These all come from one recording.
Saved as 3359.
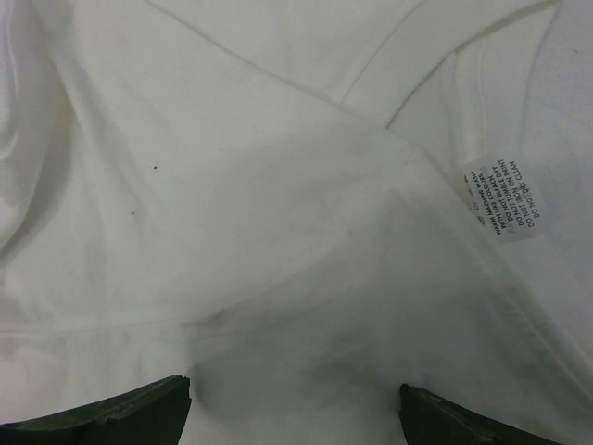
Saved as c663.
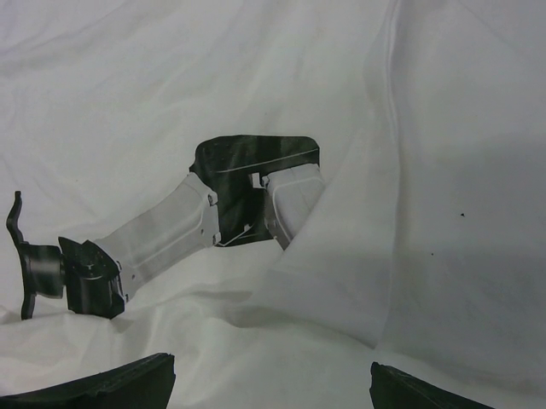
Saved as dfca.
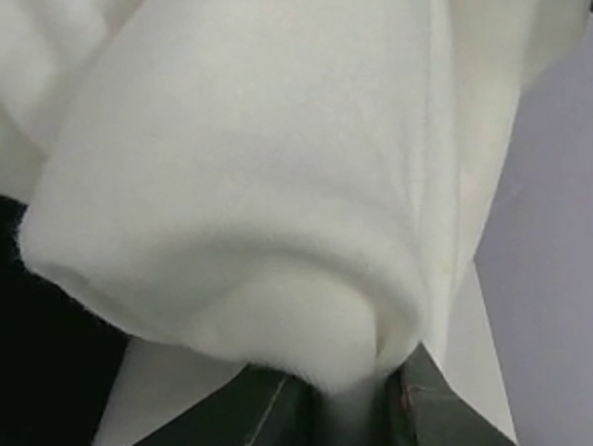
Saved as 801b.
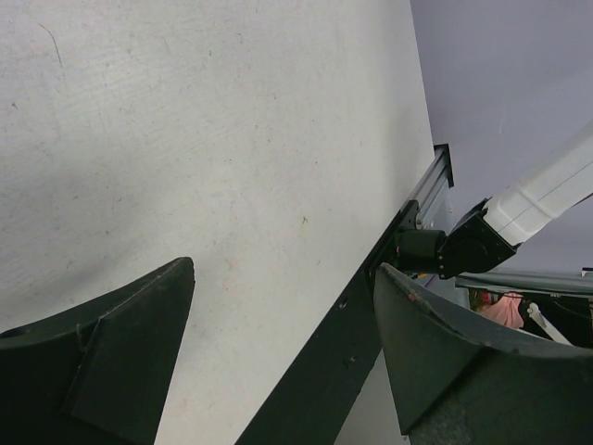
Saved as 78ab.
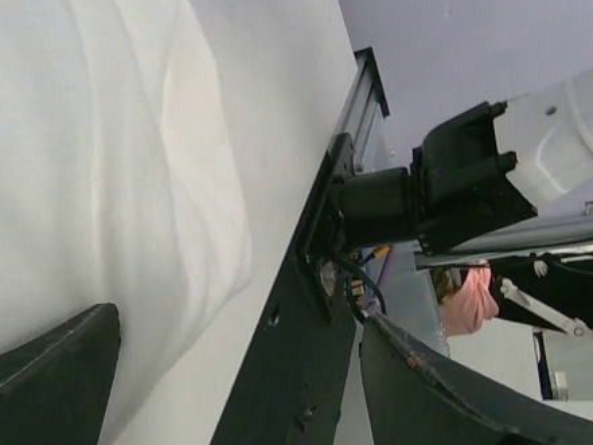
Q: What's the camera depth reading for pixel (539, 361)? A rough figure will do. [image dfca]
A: 55 cm.
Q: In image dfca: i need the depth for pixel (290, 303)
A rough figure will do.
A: 12 cm.
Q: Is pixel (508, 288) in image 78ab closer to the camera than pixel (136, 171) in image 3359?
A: No.
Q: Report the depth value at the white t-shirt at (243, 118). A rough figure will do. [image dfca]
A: 13 cm.
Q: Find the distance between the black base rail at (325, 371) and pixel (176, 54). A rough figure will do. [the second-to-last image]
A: 32 cm.
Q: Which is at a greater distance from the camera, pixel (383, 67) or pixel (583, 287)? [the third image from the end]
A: Pixel (583, 287).
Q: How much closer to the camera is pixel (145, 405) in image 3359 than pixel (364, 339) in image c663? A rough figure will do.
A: 7 cm.
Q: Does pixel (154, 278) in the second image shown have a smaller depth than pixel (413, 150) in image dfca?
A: No.
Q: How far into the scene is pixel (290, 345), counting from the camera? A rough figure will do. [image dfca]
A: 12 cm.
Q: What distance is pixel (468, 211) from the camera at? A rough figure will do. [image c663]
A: 14 cm.
